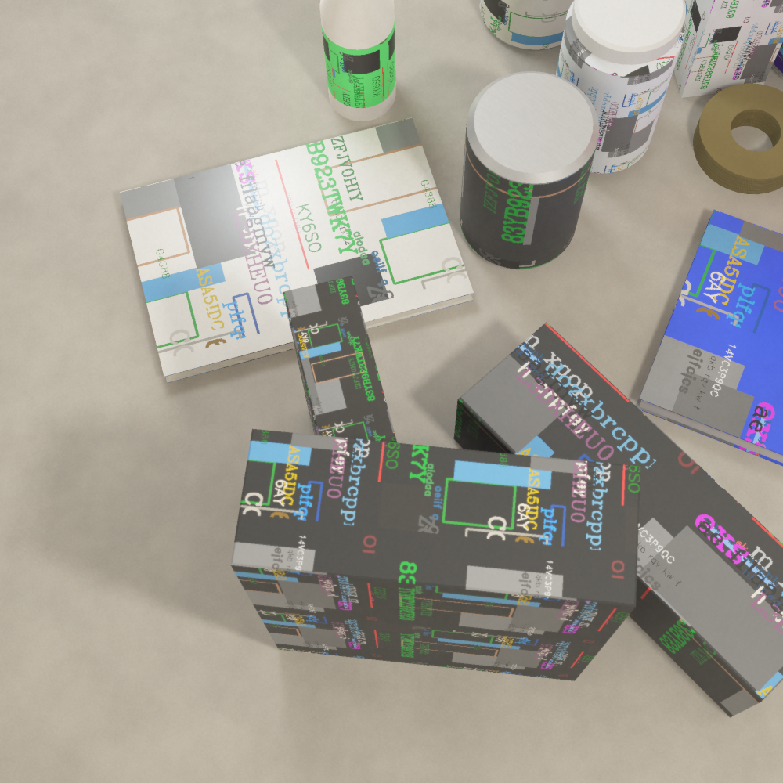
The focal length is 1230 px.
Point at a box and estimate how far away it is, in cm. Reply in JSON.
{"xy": [683, 515], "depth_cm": 64.3}
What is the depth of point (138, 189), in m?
0.79
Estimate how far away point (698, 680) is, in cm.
66.8
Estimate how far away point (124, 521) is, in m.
0.71
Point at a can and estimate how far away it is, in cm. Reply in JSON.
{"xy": [526, 168], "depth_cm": 67.2}
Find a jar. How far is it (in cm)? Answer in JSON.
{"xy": [622, 69], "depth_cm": 69.3}
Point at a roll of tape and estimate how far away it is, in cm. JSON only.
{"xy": [727, 153], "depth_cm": 77.9}
